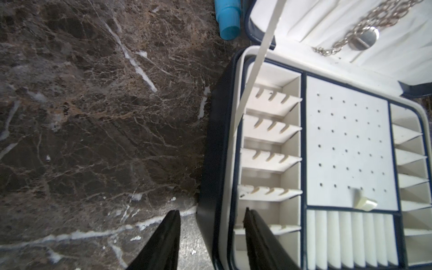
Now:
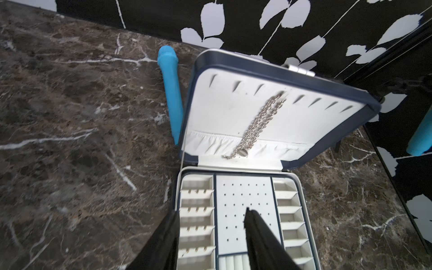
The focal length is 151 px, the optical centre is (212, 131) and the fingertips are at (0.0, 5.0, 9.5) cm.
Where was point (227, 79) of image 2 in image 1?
out of view
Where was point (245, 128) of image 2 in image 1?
out of view
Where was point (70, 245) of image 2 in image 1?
[53, 152]
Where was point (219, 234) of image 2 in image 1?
[309, 173]
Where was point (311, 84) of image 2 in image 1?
out of view
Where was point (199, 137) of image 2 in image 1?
out of view
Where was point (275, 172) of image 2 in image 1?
[393, 96]
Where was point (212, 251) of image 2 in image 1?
[293, 198]
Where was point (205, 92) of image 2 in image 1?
out of view
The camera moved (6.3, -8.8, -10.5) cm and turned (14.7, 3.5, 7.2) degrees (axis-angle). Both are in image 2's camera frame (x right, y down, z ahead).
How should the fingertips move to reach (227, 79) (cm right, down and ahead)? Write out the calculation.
Match in image 1: out of view, so can't triangulate
Depth by eye ≈ 15.7 cm
Right of the camera ≈ 1.6 cm
Down from the camera ≈ -5.0 cm
From the fingertips = (right, down, depth) − fingertips = (1.6, -5.0, 15.7) − (0.0, 5.0, 9.5) = (1.6, -10.0, 6.2) cm
Between the fingers? no
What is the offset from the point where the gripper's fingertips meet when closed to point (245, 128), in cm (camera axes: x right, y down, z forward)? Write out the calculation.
Match in image 1: out of view, so can't triangulate
Depth by eye ≈ 22.2 cm
Right of the camera ≈ 5.0 cm
Down from the camera ≈ -0.4 cm
From the fingertips = (right, down, depth) − fingertips = (5.0, -0.4, 22.2) − (0.0, 5.0, 9.5) = (5.0, -5.4, 12.7) cm
Between the fingers? no
